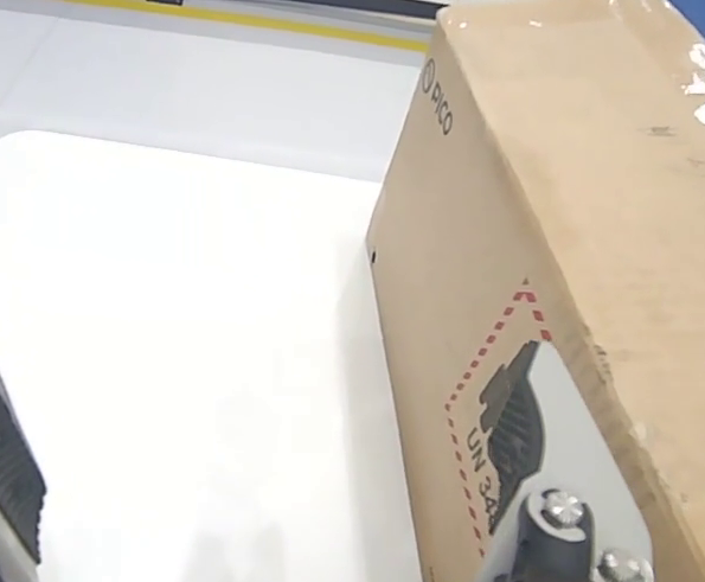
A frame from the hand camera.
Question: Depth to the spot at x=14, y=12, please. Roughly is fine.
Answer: 183 centimetres.

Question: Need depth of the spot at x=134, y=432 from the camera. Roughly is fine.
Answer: 29 centimetres.

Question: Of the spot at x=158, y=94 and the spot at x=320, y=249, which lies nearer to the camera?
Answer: The spot at x=320, y=249.

